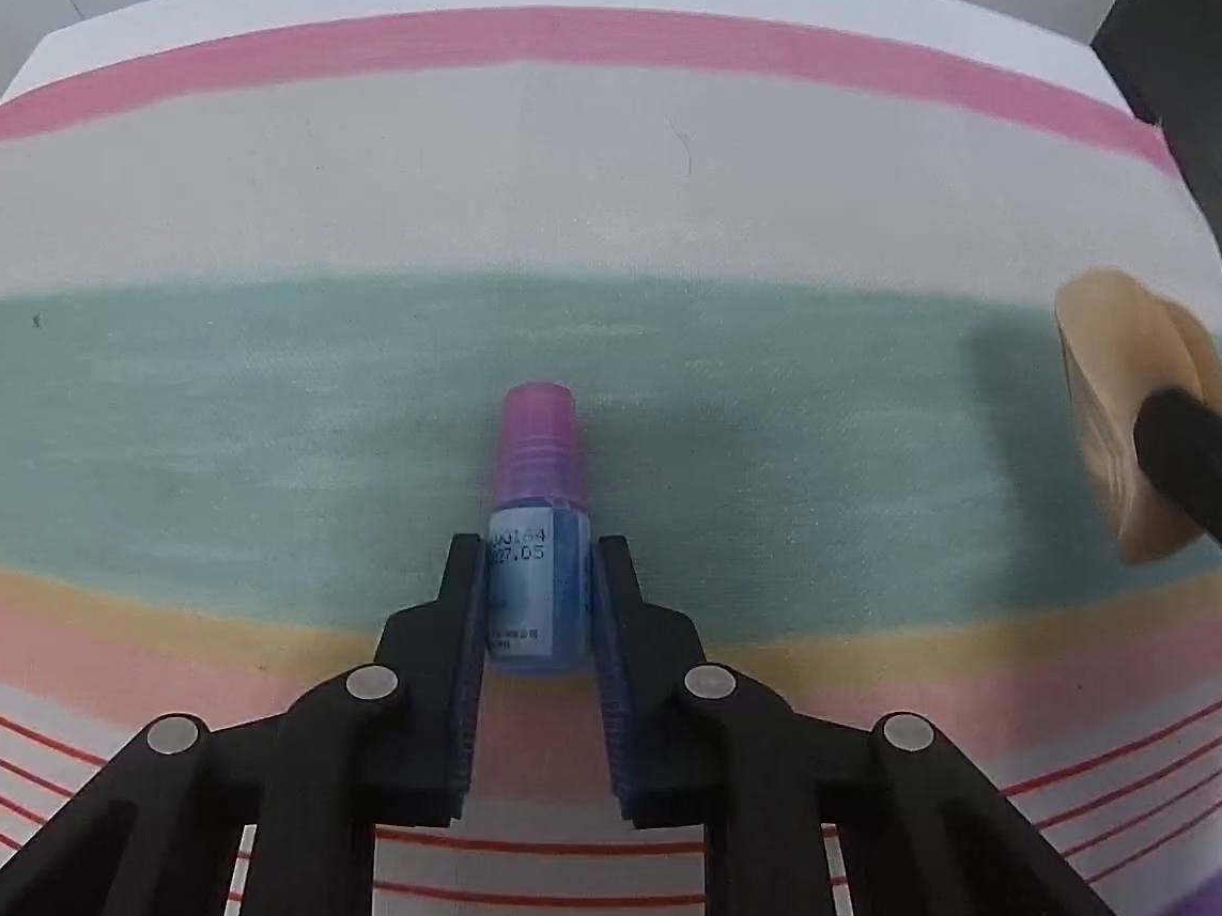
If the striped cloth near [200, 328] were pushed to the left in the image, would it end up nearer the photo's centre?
no
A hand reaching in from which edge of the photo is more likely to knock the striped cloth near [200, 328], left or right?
left
